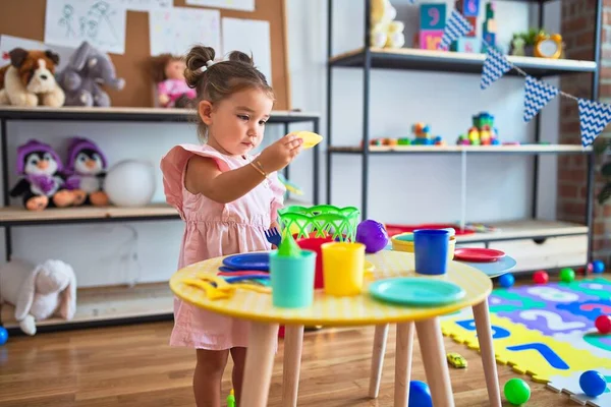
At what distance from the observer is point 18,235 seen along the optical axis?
2.55 meters

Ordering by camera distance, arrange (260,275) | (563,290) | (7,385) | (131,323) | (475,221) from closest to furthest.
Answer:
(260,275)
(7,385)
(131,323)
(563,290)
(475,221)

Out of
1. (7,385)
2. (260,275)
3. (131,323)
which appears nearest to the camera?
(260,275)

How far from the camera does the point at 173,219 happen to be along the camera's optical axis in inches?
92.5

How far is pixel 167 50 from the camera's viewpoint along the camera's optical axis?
263cm

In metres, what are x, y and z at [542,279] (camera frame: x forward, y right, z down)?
(2.93, 1.18, 0.38)

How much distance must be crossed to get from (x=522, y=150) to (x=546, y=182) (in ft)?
2.29

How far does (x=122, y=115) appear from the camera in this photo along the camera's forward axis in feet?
7.55

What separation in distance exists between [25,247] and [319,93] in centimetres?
154

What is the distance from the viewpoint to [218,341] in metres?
1.25

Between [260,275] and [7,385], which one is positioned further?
[7,385]

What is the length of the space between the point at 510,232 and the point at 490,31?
105 centimetres

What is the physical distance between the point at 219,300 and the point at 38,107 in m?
1.67

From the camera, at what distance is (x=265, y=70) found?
2.78 meters

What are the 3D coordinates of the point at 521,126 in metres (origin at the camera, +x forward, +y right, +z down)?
(3.44, 1.27, -0.45)

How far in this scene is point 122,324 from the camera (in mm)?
2348

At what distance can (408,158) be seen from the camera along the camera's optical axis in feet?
10.3

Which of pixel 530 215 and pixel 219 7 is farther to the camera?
pixel 530 215

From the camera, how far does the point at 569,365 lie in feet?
6.06

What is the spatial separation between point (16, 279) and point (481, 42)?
2.42m

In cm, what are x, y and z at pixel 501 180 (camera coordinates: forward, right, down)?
(339, 113, -13)

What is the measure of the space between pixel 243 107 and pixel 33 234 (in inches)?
67.5
